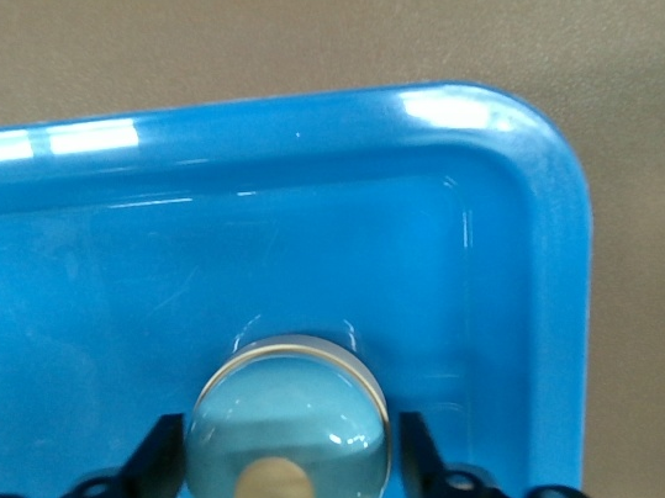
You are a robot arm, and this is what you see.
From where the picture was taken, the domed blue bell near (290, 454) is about 4.7 in away.
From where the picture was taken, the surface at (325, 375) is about 5.2 in away.
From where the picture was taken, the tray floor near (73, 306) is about 6.2 in away.
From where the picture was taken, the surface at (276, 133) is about 4.3 in away.
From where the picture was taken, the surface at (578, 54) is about 5.4 in away.
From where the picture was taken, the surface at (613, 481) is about 6.6 in away.
